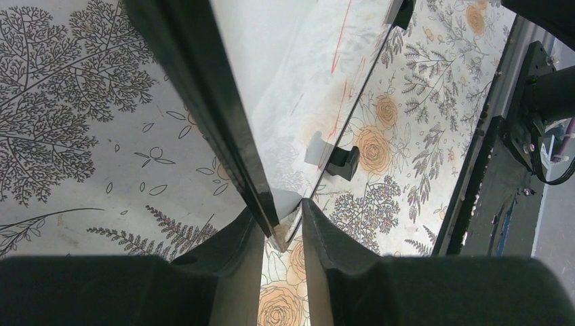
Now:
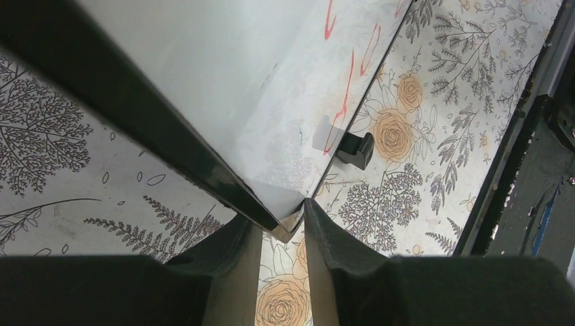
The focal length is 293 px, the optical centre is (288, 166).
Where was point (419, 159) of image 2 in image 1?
[397, 172]
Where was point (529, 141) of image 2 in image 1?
[489, 156]
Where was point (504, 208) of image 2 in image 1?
[471, 216]
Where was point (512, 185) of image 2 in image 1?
[477, 196]
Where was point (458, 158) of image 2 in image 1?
[430, 171]
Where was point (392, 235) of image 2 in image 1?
[375, 242]
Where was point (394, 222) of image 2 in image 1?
[377, 230]
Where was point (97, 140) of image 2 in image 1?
[102, 152]
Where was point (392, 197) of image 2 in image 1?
[375, 206]
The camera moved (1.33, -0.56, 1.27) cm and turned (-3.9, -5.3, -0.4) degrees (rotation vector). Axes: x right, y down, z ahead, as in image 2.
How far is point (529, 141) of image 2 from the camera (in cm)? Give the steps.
Match in image 1: (489, 156)
Lens distortion: small
Corrected for the turn = (489, 156) rotated by (3.9, 5.3, 0.4) degrees = (533, 136)
Disparity in y = 136 - 141 = -5 px, too small to triangulate
Depth ≈ 29.5 cm
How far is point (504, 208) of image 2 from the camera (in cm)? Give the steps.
Match in image 1: (471, 216)
Lens distortion: small
Corrected for the turn = (471, 216) rotated by (3.9, 5.3, 0.4) degrees = (509, 200)
Disparity in y = 200 - 208 = -8 px, too small to triangulate
Depth ≈ 27.2 cm
